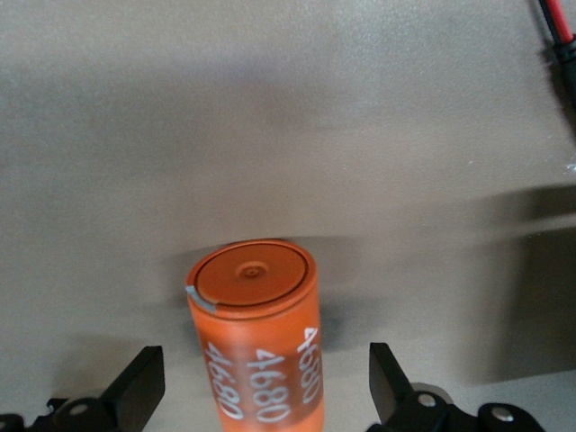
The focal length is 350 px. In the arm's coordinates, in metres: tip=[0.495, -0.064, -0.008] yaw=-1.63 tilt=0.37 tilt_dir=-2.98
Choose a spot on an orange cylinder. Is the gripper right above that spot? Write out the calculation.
Orange cylinder: pixel (258, 342)
Going straight down, the gripper lands at: (268, 346)
Gap right in the image ~ -0.002 m
Gap up in the image ~ 0.047 m
Image right, in the arm's axes = (cos(yaw), sin(yaw)) = (cos(-1.63), sin(-1.63)) = (-0.059, -0.998)
Image up, in the arm's axes = (-sin(yaw), cos(yaw)) = (0.998, -0.059)
Move = gap right * image right + gap up * image up = -0.002 * (-0.059, -0.998) + 0.047 * (0.998, -0.059) = (0.047, -0.001) m
Goal = tip + move = (0.495, -0.064) + (0.047, -0.001) = (0.542, -0.065) m
Distance to move = sqrt(0.047**2 + (-0.001)**2) = 0.047 m
Lined up (within 0.02 m)? 0.047 >= 0.02, so no
